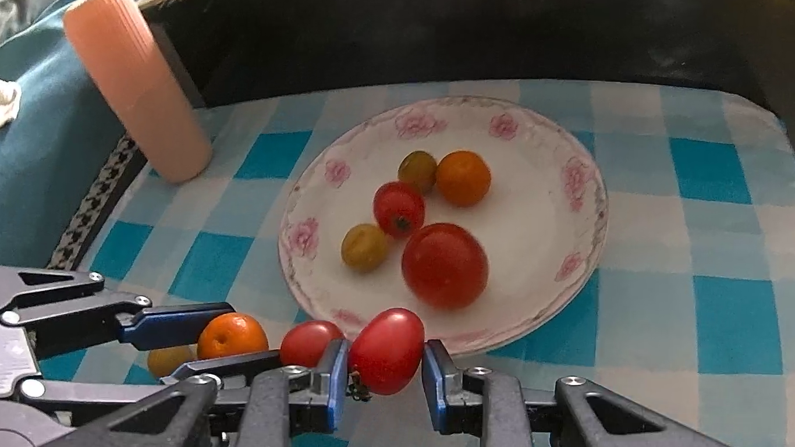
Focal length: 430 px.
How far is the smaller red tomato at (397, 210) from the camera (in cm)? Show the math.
Physical size ≈ 2.9 cm
Edge pixels: (380, 228), (417, 190)
Size in pixels = √((417 − 380)² + (228 − 190)²) = 53 px
Depth = focal length × physical size / size in pixels = 430 × 2.9 / 53 = 23.5 cm
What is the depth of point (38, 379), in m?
0.096
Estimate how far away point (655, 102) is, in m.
0.264
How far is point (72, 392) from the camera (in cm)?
9.7
